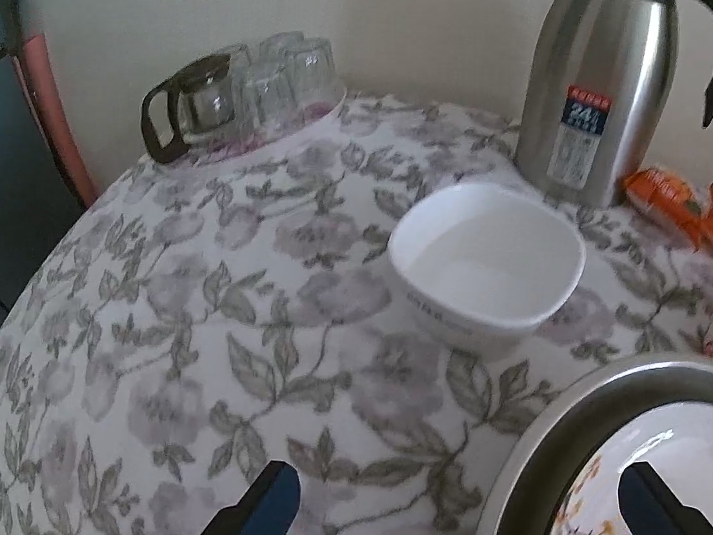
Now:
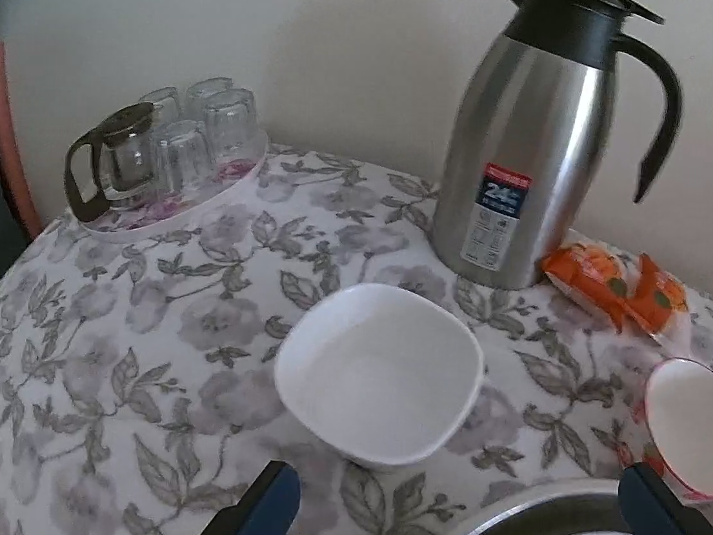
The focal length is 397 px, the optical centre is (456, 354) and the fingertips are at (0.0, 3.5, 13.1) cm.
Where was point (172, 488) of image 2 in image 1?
[267, 383]
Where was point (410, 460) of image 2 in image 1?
[523, 324]
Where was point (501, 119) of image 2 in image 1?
[579, 47]
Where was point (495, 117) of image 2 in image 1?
[573, 46]
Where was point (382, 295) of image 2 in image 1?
[485, 194]
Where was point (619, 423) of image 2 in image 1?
[703, 328]
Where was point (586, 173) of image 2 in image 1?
[657, 100]
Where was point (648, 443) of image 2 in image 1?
out of view
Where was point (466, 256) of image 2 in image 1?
[553, 175]
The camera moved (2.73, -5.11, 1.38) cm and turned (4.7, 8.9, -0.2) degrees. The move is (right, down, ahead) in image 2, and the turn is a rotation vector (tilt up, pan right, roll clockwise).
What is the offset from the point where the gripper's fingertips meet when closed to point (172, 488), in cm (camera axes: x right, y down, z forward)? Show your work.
Match in image 1: (267, 383)
Lens distortion: too large to triangulate
Estimated depth ≈ 19.8 cm
Right of the camera ≈ -18.4 cm
Down from the camera ≈ 8.7 cm
From the fingertips = (right, down, depth) − fingertips = (-18.4, 8.7, 19.8) − (0.0, 3.5, 13.1) = (-18.4, 5.2, 6.7) cm
Would the fingertips close on that exact spot? no
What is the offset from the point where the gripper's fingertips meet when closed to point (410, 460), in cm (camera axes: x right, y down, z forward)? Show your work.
Match in image 1: (523, 324)
Lens distortion: small
With the camera's turn undone = (523, 324) rotated by (-4.7, -8.9, 0.2) degrees = (461, 357)
Shift in y = 357 − 460 = -103 px
Pixels from centre = 357 − 354 = 3 px
Depth = (focal length × move down − pixels from centre × move ahead) ÷ shift = (397 × (-5.11) − 3 × 1.38) ÷ (-103) = (-2028.67 − 4.14) ÷ (-103) = -2032.81 ÷ (-103) = 19.7 cm
Right of the camera = (x − centre x) × depth ÷ focal length = (410 − 456) × 19.7 ÷ 397 = -2.3 cm
Down from the camera = (y − centre y) × depth ÷ focal length = (460 − 354) × 19.7 ÷ 397 = 5.3 cm
From the fingertips = (right, down, depth) − fingertips = (-2.3, 5.3, 19.7) − (0.0, 3.5, 13.1) = (-2.3, 1.8, 6.6) cm
Would the fingertips close on that exact spot? no
